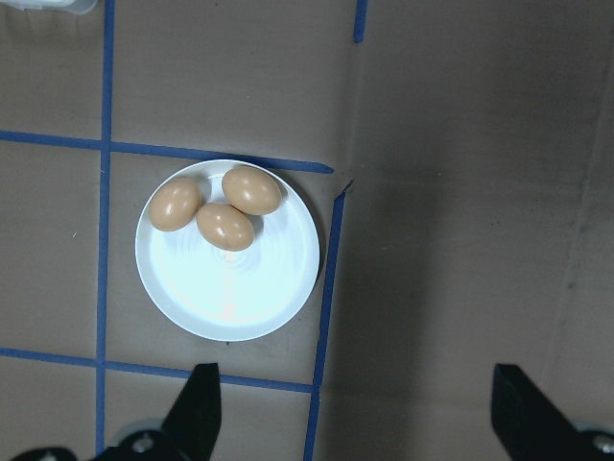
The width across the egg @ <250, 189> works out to 5 cm.
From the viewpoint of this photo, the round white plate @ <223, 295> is 46 cm away.
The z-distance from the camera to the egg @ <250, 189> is 40 cm.
